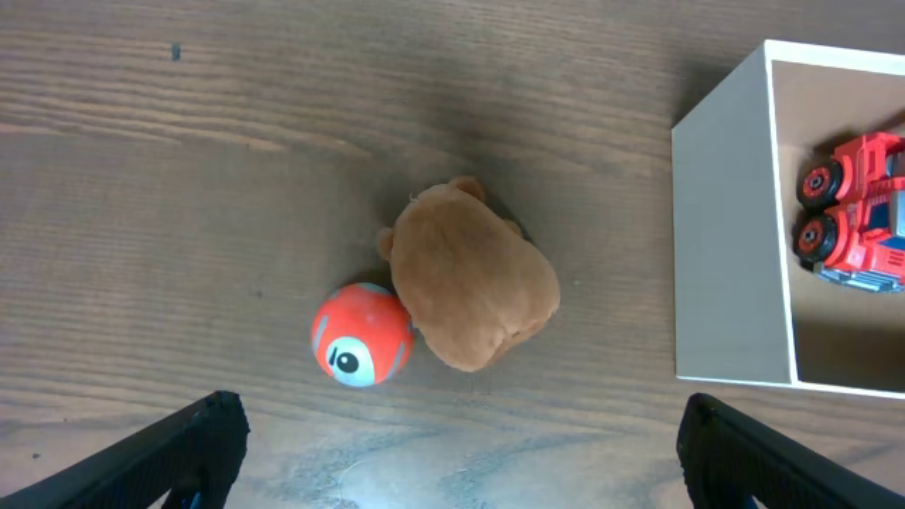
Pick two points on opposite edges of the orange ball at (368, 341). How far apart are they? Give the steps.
Physical size ~ 5.6 cm
Edges: (327, 300), (397, 370)
Size in pixels = sqrt((397 - 327)**2 + (370 - 300)**2) = 99 px
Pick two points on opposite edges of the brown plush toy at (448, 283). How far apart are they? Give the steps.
Physical size ~ 7.3 cm
Edges: (409, 311), (520, 233)
Size in pixels = sqrt((520 - 409)**2 + (311 - 233)**2) = 136 px
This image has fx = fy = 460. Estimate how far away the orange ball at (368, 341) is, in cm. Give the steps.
Depth = focal length * physical size / size in pixels = 460 * 5.6 / 99 = 26.0 cm
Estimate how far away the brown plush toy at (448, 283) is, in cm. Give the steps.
Depth = focal length * physical size / size in pixels = 460 * 7.3 / 136 = 24.7 cm
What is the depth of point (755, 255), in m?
0.236
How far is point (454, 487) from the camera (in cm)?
28.4
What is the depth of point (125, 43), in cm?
33.8
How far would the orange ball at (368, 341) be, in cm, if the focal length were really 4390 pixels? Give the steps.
Depth = focal length * physical size / size in pixels = 4390 * 5.6 / 99 = 248.3 cm
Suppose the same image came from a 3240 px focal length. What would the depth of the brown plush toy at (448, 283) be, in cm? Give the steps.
Depth = focal length * physical size / size in pixels = 3240 * 7.3 / 136 = 173.9 cm
